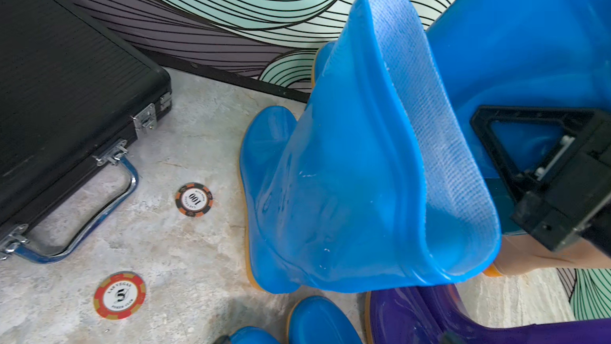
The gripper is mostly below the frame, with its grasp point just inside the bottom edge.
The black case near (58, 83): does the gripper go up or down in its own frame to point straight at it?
In the gripper's frame, the vertical direction toward the black case near (58, 83) is up.
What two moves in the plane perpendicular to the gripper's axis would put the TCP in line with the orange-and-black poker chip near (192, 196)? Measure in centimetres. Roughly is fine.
Move the gripper 17 centimetres left and 6 centimetres down.
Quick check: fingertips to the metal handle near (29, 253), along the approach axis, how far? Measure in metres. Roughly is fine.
Close to 0.12 metres.
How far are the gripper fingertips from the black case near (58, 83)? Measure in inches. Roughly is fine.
Around 13 inches, I'd say.
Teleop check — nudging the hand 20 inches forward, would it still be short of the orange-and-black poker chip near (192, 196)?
no
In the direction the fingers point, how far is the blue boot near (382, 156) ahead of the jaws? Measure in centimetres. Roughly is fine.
6 centimetres or so.
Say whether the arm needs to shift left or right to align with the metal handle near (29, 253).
Looks like left.
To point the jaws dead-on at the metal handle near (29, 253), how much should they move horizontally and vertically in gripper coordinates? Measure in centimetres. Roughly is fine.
Aligning the claw with the metal handle near (29, 253) in the tool frame takes 26 centimetres left and 6 centimetres down.
